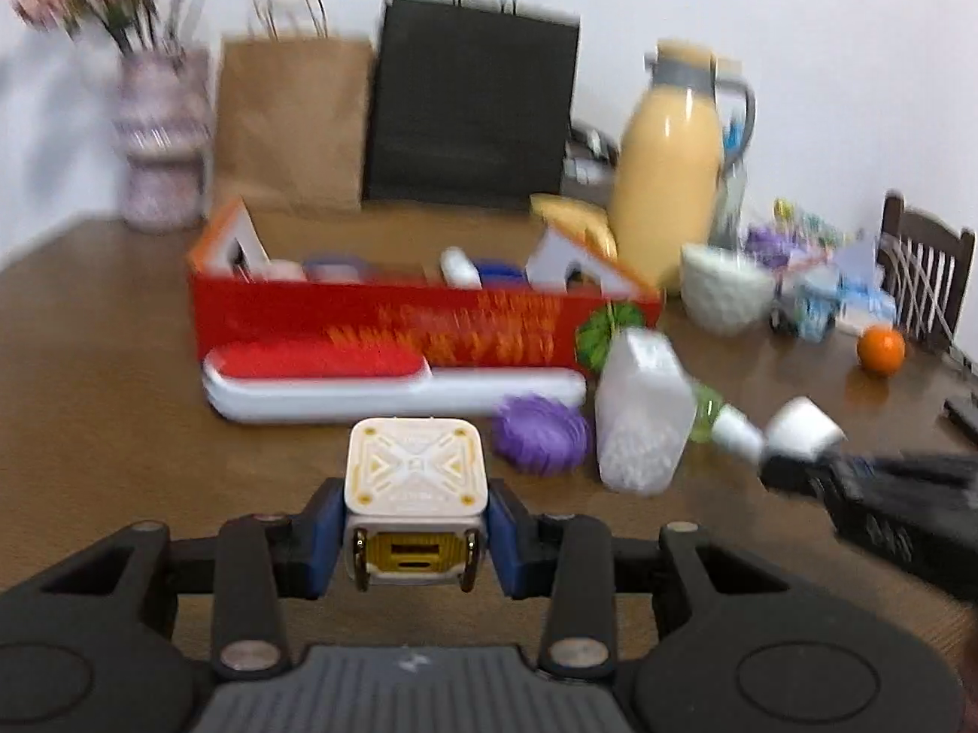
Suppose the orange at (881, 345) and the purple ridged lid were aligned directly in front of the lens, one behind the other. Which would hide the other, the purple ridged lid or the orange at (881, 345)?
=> the purple ridged lid
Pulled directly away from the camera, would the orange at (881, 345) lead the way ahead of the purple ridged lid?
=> yes
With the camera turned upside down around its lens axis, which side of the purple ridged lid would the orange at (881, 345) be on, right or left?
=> left
